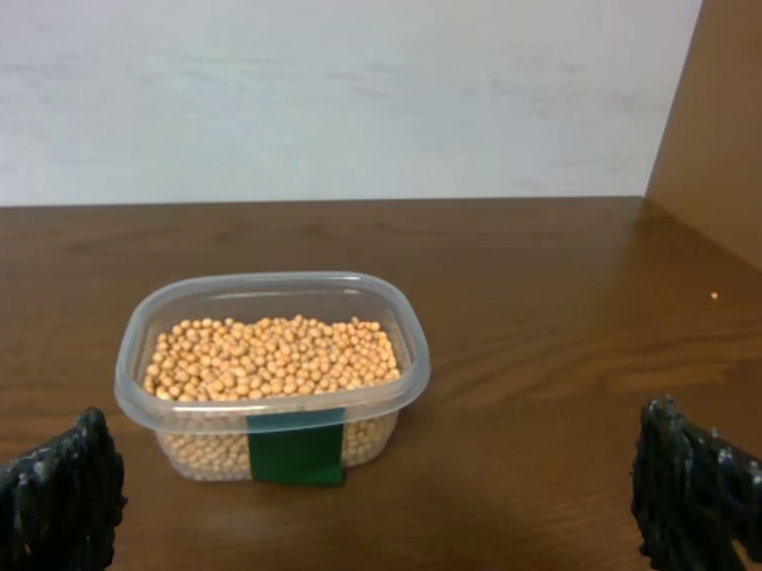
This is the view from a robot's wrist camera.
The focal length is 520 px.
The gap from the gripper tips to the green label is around 17.9 centimetres.
